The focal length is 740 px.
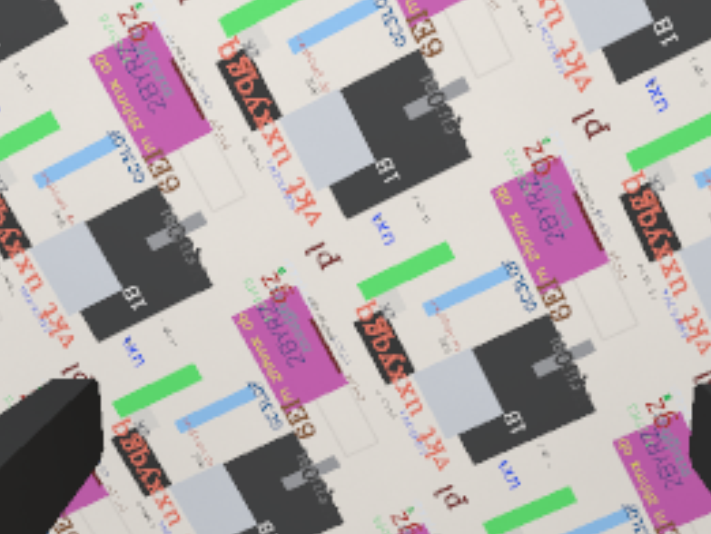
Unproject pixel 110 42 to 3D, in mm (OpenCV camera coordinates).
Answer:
(-41, -38, 121)

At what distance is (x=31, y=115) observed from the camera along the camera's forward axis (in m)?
0.125

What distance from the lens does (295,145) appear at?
123mm

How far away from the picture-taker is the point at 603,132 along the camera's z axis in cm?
11.9

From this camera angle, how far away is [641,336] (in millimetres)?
127

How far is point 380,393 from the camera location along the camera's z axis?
0.133 meters

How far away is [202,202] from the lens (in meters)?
0.127

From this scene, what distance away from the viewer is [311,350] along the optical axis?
0.132m

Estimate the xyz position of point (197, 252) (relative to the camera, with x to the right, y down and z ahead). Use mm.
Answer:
(-27, -3, 129)

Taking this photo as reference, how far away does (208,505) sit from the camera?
5.54 inches

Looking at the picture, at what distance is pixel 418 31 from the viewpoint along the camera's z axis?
0.384 ft
